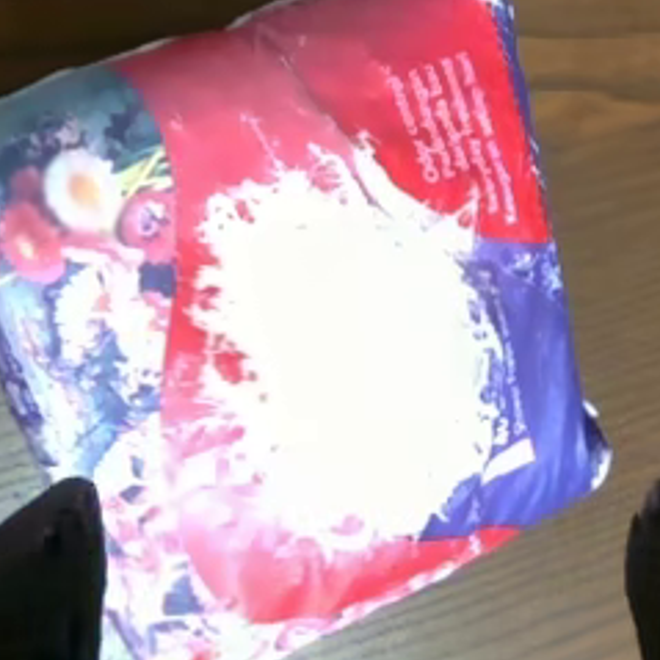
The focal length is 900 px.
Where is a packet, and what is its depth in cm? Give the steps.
Location: (280, 296)
Endpoints: (199, 35), (386, 602)
Apparent size = sqrt((386 - 199)^2 + (602 - 35)^2) = 597 px
True size: about 12.7 cm
Depth = focal length * true size / apparent size = 900 * 12.7 / 597 = 19.1 cm
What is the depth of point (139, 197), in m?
0.164
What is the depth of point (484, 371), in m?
0.191
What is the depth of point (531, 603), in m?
0.280
